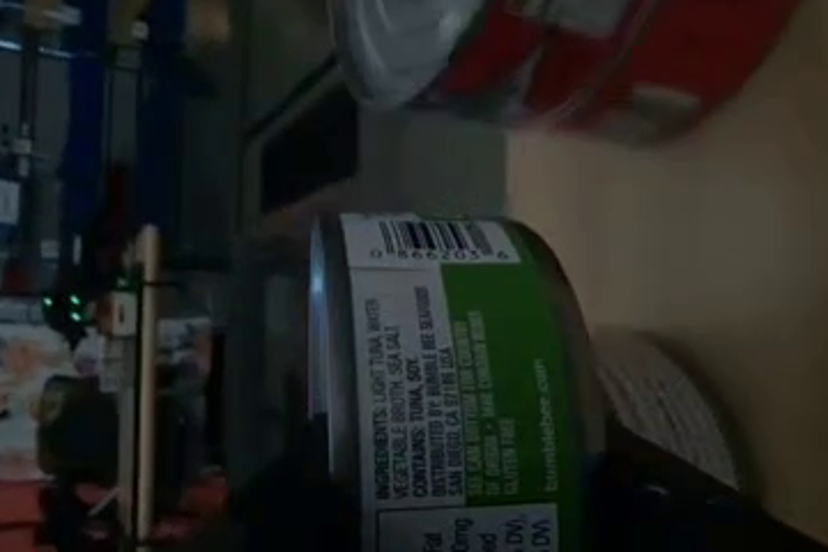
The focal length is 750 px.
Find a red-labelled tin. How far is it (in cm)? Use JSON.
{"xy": [578, 14], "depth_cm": 13.1}
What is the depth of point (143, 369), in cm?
227.8
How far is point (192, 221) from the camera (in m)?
3.755
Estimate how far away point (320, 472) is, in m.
0.082
